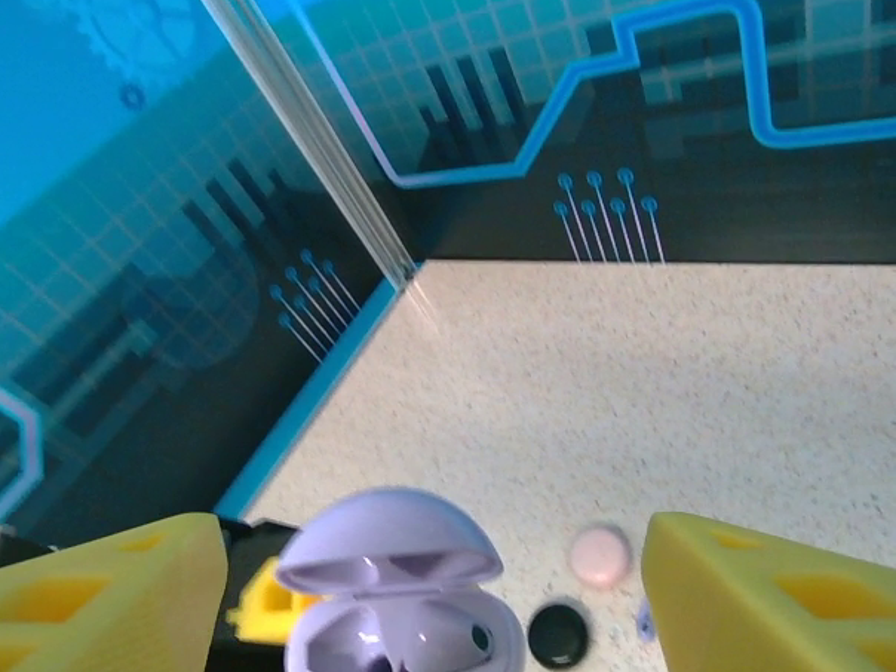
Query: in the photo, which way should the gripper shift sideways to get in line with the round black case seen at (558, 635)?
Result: Right
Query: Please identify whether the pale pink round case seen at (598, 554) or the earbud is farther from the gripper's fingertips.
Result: The pale pink round case
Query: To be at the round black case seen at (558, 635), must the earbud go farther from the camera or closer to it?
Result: Farther
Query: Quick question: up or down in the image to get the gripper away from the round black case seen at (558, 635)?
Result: Up
